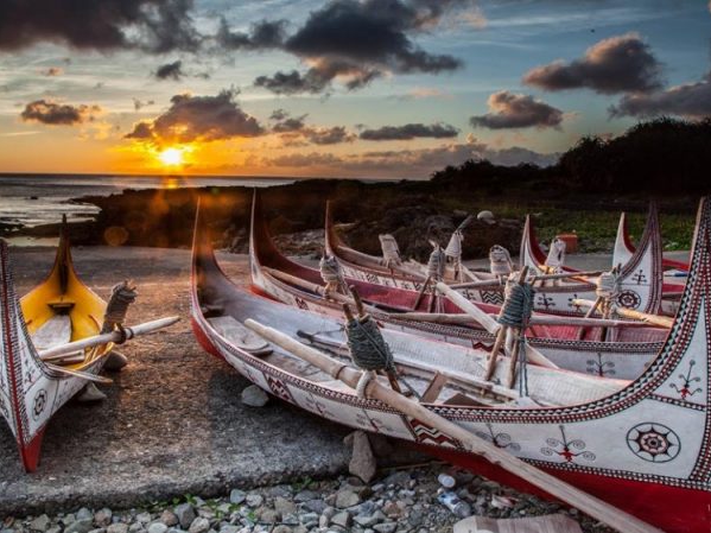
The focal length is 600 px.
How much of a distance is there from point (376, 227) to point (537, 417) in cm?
1583

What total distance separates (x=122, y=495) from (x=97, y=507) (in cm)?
19

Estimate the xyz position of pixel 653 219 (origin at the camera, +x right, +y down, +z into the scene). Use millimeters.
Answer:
(3772, -603, 7827)

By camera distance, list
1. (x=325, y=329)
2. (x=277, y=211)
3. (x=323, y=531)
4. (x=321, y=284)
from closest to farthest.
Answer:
1. (x=323, y=531)
2. (x=325, y=329)
3. (x=321, y=284)
4. (x=277, y=211)

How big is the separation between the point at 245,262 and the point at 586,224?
12351 mm

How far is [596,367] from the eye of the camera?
239 inches

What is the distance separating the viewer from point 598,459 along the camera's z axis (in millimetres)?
3961

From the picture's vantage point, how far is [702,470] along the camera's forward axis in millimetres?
3624

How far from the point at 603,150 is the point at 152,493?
34.3 m

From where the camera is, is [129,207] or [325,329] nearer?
[325,329]

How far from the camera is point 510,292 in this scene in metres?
4.87

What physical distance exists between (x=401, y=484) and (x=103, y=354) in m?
3.30

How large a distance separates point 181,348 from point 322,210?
19.1 metres

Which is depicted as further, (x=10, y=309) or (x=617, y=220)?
(x=617, y=220)

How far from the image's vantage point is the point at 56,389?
5.05m

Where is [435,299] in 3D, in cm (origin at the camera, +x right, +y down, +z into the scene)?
(108, 45, 823)

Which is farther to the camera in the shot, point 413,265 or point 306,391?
point 413,265

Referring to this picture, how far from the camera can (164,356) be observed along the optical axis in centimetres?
769

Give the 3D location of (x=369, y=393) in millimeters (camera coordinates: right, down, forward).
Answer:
(104, 963, 4541)

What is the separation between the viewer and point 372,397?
4.56 metres

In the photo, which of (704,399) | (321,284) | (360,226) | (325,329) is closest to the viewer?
(704,399)

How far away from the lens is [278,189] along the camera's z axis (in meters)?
42.7

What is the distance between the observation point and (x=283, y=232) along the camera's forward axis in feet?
83.1
